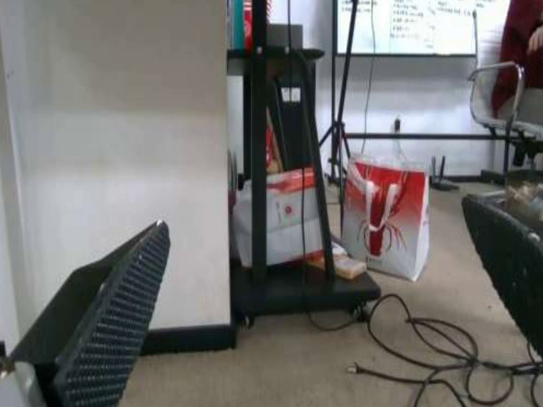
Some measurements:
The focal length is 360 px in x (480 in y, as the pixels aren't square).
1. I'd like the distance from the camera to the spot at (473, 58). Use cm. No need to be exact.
I'd estimate 292 centimetres.
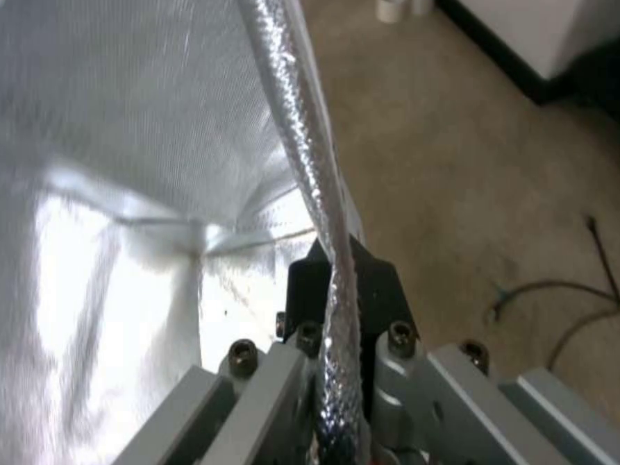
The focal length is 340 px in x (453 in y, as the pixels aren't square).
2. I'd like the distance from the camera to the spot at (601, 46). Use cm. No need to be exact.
I'd estimate 85 centimetres.
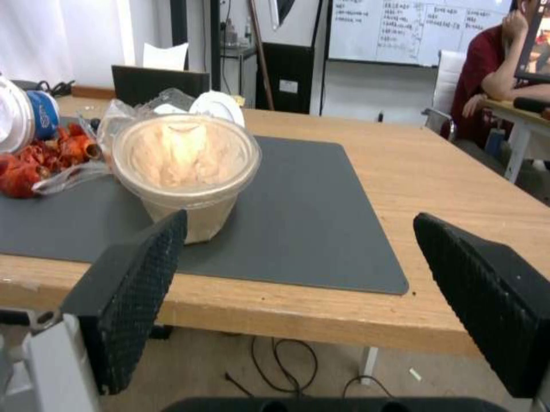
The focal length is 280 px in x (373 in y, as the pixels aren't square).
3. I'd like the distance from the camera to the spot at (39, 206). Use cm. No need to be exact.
I'd estimate 33 centimetres.
